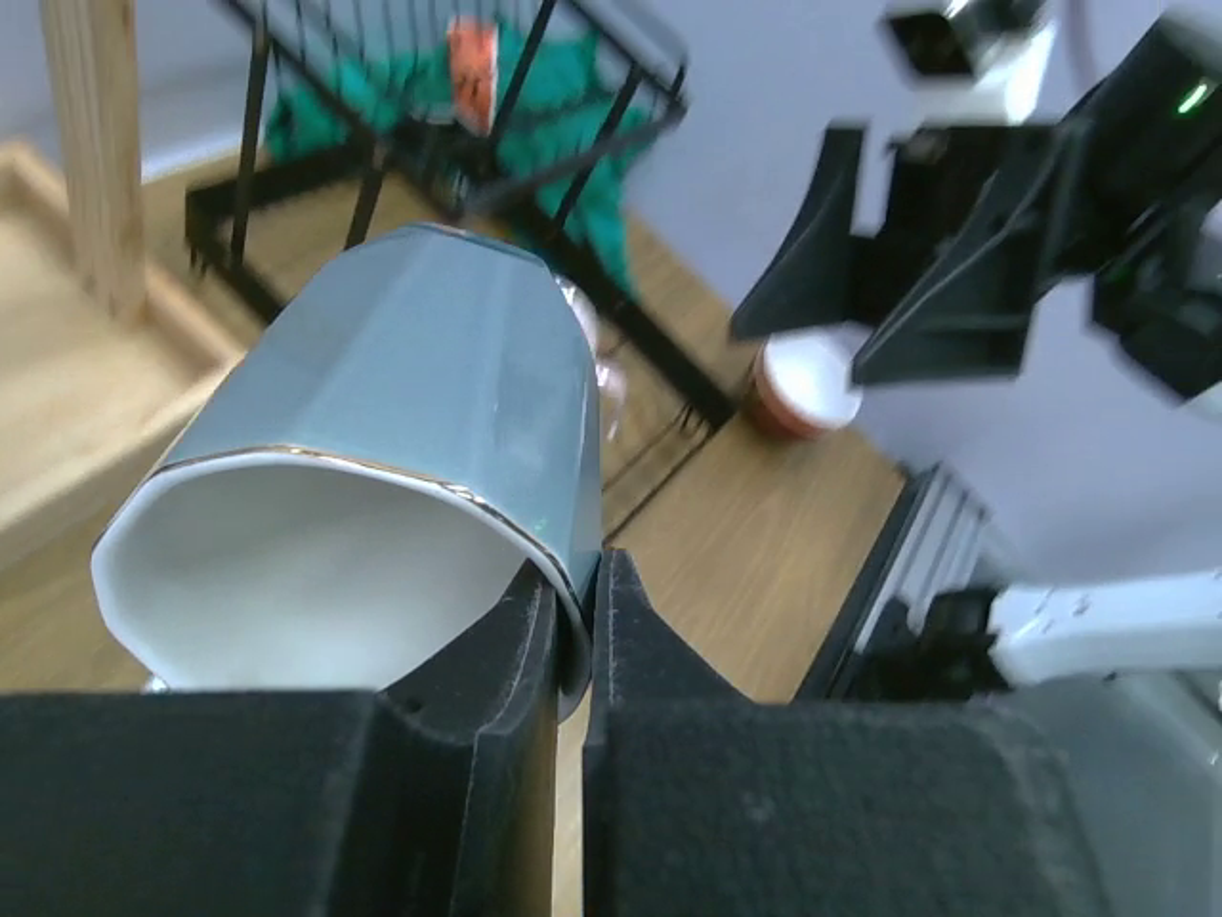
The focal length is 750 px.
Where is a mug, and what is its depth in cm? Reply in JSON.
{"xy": [396, 449], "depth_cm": 11.0}
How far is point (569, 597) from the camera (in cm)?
11.5
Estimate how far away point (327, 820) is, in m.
0.031
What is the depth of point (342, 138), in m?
0.670
